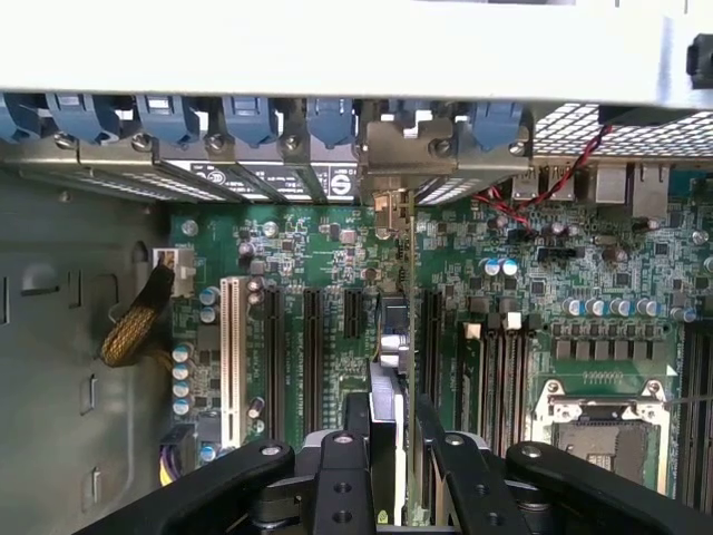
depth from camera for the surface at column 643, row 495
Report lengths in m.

0.083 m, roughly.

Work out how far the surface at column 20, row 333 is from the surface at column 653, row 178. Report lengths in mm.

I get 258 mm.

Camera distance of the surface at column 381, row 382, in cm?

Roughly 14.5 cm from the viewpoint.

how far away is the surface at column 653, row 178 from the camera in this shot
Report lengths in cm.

20.0 cm from the camera.

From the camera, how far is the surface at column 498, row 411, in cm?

That's 23.2 cm.

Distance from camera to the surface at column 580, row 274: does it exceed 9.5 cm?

Yes.

